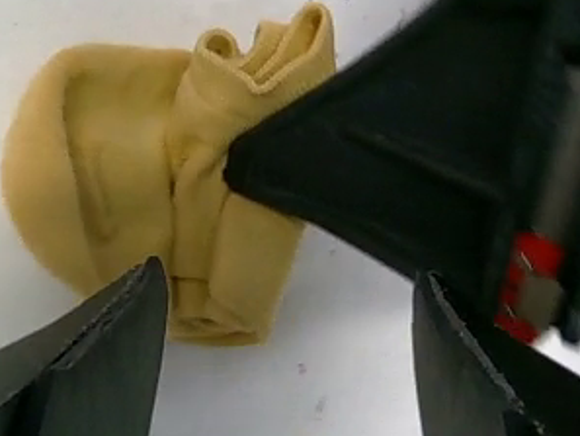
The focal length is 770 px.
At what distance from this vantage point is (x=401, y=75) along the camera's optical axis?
0.158 meters

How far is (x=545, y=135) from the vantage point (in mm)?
126

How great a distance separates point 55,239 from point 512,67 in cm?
10.4

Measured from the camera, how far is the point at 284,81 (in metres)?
0.174

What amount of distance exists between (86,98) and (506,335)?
116mm

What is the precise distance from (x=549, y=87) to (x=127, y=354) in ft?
0.267

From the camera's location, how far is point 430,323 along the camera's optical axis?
12.7 centimetres

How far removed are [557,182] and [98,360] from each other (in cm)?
7.7

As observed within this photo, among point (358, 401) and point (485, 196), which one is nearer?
point (485, 196)

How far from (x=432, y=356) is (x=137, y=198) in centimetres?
9.1

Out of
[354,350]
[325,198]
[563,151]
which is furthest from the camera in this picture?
[354,350]

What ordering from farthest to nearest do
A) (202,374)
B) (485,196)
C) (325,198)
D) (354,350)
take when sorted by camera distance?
(354,350) → (202,374) → (325,198) → (485,196)

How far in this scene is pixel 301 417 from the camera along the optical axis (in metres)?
0.236

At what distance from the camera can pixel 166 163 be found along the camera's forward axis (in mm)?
190

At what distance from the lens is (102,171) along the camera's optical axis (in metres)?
0.183

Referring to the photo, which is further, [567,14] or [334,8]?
[334,8]

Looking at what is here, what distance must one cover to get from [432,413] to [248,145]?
82 mm

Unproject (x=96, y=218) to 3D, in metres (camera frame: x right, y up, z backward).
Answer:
(-0.045, 0.000, -0.183)

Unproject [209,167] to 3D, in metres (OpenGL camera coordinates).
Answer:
(-0.019, 0.013, -0.188)

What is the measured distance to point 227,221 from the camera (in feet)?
0.621

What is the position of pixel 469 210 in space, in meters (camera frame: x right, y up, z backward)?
(0.036, 0.002, -0.152)

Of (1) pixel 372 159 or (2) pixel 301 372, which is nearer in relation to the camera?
(1) pixel 372 159

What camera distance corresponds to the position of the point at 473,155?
0.491 ft
